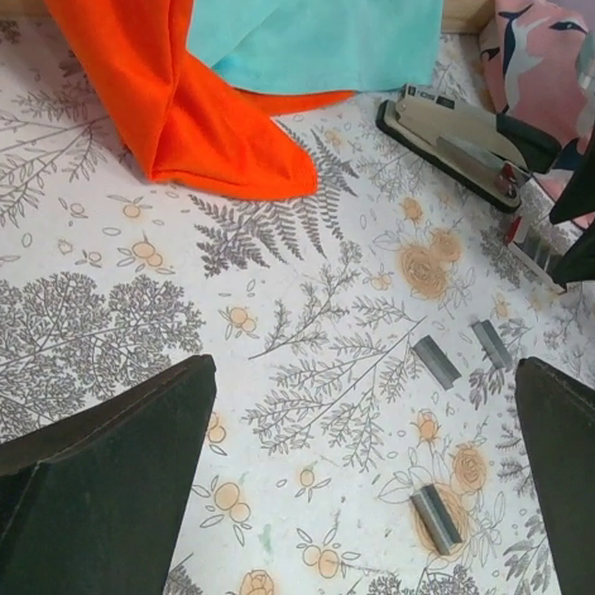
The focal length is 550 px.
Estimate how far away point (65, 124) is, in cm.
29.0
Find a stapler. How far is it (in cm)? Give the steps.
Location: (480, 145)
Opposite edges: (443, 170), (483, 110)
Span in the image = √((483 - 443)² + (170 - 110)²) = 72 px
Real span ≈ 5.8 cm
Distance from the camera = focal length × real span / span in the image = 550 × 5.8 / 72 = 44.3 cm
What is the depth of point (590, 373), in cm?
46.1
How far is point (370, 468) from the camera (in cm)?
30.2
